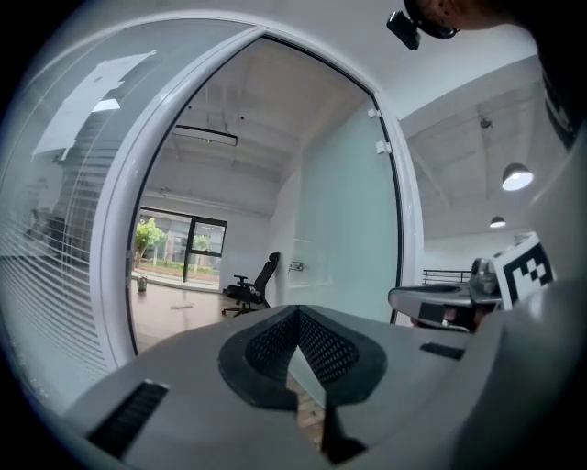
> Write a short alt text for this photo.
A fisheye view past a gripper through an open glass door into a bright, mostly empty room.
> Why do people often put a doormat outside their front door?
It lets people wipe dirt and water off their shoes before they go inside.
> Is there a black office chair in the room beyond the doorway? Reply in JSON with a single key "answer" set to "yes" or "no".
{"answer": "yes"}
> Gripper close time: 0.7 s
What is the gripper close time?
0.7 s
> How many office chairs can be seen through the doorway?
One chair
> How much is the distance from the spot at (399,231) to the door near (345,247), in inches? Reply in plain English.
I'd say 13.0 inches.
